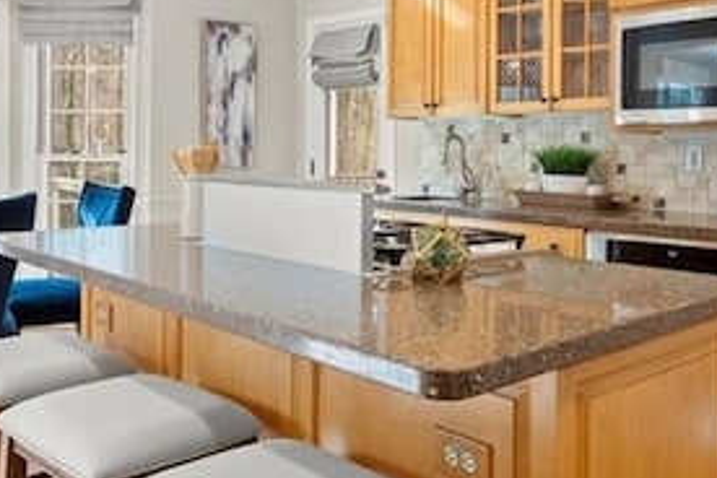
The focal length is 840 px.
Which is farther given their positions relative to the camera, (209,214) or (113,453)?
(209,214)

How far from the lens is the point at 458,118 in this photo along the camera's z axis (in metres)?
4.50

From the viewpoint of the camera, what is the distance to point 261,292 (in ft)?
5.34

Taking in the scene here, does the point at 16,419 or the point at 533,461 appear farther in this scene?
the point at 16,419

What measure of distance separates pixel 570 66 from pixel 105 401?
262 cm

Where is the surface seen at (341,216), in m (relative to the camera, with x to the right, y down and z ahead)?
(-0.03, -0.05, 1.83)

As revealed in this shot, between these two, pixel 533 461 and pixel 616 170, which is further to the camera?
pixel 616 170

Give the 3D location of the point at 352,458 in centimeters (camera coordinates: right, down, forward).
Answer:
(-1, 42, 171)

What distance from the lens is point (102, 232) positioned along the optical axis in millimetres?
2567

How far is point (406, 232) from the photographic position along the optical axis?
132 inches

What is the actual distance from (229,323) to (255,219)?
635 millimetres

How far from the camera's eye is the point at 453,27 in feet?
13.6

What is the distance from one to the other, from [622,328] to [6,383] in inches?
55.5

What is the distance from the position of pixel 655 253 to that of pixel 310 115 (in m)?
3.33

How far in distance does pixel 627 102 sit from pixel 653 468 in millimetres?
2047

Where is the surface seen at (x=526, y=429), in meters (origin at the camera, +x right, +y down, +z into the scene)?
(0.27, 0.30, 1.38)

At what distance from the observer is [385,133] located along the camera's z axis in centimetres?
521

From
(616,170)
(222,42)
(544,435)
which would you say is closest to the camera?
(544,435)

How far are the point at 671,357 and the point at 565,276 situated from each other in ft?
1.02

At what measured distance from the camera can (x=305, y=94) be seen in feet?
19.4

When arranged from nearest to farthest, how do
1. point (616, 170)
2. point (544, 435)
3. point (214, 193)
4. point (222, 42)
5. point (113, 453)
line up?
point (544, 435) < point (113, 453) < point (214, 193) < point (616, 170) < point (222, 42)

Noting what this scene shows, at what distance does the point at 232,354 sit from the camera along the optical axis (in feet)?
6.68

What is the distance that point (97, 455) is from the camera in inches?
63.2
